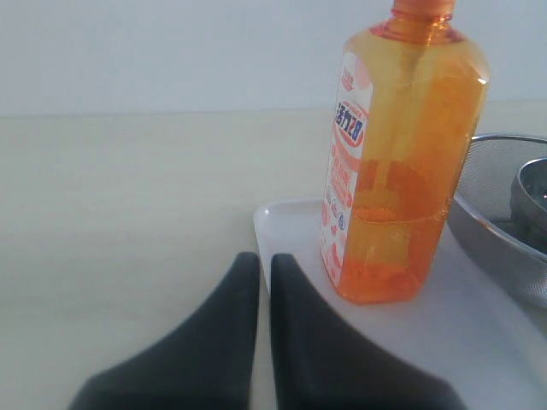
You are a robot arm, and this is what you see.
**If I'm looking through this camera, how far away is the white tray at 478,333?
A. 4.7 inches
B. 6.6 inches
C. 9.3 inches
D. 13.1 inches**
D

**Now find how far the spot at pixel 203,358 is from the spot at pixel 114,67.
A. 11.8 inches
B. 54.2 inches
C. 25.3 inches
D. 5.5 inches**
C

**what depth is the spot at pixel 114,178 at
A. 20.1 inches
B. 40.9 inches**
A

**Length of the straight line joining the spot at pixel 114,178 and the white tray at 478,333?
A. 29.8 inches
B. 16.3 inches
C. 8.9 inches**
B

